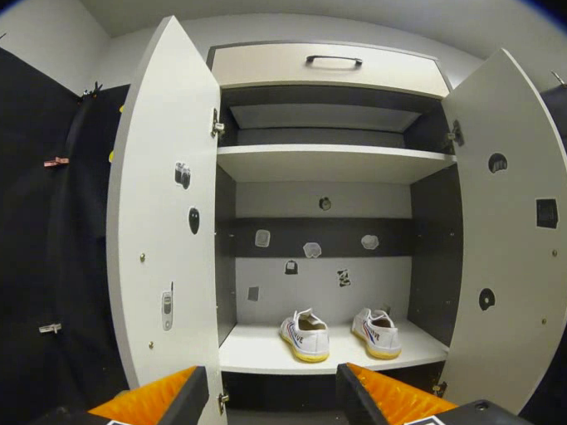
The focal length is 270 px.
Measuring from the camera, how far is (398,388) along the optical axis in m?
0.09

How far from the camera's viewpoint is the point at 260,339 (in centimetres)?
54.3

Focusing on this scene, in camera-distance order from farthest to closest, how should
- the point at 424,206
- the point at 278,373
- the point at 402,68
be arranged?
the point at 424,206
the point at 402,68
the point at 278,373

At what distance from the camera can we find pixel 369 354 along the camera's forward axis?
0.44 m

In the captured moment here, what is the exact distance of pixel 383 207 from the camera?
0.69 m

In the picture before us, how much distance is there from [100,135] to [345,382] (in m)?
1.21

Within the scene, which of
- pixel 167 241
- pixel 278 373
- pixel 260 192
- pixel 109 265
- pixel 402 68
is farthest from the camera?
pixel 260 192

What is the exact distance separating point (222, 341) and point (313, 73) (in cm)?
67.8

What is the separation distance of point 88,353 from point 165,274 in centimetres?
90.6

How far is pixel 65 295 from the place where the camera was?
70.3 cm

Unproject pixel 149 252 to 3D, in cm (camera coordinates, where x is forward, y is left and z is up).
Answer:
(23.6, 13.3, -4.3)

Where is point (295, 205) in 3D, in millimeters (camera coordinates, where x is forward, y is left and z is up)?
(702, -31, 22)

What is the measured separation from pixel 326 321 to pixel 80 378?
1.02 m

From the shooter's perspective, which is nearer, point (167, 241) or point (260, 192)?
point (167, 241)

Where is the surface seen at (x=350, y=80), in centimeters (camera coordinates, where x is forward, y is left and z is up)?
(47.2, -13.9, 30.9)

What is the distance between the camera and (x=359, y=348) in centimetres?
47.7

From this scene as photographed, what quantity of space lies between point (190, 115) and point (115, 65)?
122.8 centimetres

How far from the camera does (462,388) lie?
286 mm

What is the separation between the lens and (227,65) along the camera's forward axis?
1.624ft

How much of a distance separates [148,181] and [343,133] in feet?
2.01

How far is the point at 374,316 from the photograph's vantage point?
1.723ft

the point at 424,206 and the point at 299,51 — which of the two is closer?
the point at 299,51

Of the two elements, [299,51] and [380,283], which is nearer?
[299,51]
